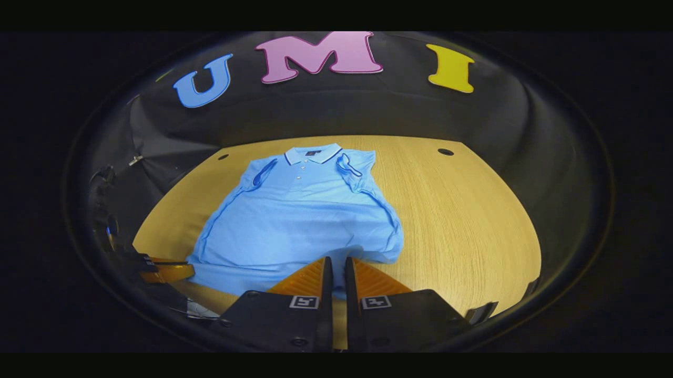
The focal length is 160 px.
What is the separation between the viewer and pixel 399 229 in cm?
24.5

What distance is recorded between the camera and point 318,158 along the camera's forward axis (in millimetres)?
451

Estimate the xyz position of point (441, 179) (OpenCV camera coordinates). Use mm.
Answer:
(276, -65, 347)

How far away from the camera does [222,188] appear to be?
0.389 metres

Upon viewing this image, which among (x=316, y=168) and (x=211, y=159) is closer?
(x=316, y=168)

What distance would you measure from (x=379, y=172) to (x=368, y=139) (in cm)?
24.2

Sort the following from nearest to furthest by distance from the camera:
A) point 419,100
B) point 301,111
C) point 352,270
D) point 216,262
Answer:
point 352,270
point 216,262
point 419,100
point 301,111

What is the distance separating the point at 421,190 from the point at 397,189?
60 mm

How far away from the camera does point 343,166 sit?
393mm

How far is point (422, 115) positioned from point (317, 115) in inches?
15.77

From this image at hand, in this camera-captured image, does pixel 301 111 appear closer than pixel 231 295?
No

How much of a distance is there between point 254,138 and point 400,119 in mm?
648

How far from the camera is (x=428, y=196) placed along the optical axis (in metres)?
0.309

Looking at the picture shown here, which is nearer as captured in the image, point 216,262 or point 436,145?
point 216,262

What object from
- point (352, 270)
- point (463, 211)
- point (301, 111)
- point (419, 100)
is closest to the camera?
point (352, 270)

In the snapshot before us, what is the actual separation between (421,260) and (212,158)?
973 millimetres

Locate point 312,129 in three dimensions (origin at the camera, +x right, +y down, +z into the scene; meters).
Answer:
(-0.102, -0.336, 0.583)

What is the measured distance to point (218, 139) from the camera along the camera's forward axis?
513 millimetres

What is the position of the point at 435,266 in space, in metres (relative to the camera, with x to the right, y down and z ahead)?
(0.156, 0.116, 0.192)

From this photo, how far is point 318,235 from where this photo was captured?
9.92 inches

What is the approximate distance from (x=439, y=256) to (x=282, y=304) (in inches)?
9.72

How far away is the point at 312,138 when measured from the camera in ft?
1.950

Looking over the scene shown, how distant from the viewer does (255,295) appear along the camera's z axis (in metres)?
0.065
